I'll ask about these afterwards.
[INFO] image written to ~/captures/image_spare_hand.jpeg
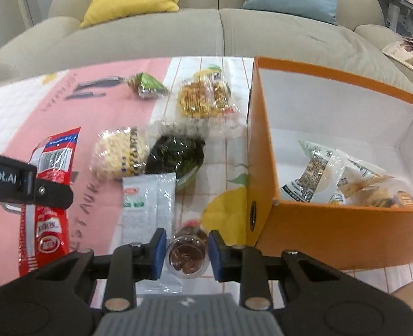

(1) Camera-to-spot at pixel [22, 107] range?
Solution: around 44.0 centimetres
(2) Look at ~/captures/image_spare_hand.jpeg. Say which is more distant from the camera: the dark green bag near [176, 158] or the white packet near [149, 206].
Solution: the dark green bag
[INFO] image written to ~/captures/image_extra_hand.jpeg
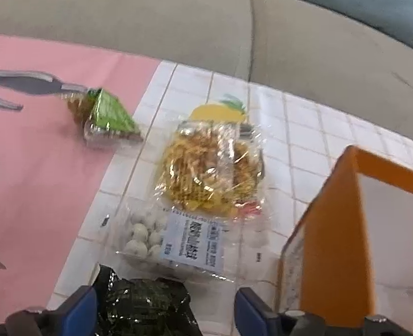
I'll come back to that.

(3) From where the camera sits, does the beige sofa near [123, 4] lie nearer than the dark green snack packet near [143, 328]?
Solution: no
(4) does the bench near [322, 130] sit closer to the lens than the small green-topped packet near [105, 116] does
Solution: no
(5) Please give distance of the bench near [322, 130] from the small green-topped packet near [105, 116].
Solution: around 26.9 centimetres
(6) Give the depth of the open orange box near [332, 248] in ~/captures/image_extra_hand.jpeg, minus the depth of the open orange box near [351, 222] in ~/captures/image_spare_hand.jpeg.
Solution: 4.6 centimetres
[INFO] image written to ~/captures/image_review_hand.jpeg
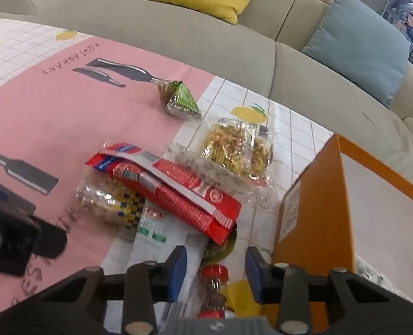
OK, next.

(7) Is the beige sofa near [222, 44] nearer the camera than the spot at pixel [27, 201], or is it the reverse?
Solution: the spot at pixel [27, 201]
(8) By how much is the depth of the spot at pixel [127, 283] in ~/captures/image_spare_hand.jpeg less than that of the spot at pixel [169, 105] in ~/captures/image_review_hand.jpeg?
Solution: 28.6 centimetres
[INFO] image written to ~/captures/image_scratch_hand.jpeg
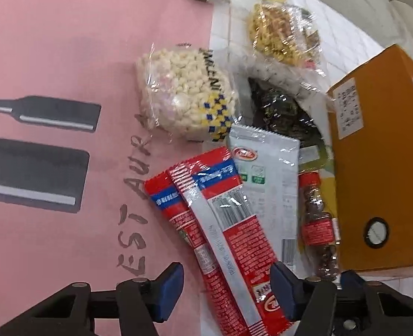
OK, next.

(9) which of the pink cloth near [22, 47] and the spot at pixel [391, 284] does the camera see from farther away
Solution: the spot at pixel [391, 284]
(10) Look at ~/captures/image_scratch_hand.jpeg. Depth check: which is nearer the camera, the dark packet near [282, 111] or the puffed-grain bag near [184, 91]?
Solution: the puffed-grain bag
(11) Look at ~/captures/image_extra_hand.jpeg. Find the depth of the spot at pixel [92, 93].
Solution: around 32.5 centimetres
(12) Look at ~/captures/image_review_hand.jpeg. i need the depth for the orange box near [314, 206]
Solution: around 21.5 centimetres
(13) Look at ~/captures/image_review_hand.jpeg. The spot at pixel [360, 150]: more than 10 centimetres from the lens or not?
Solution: yes
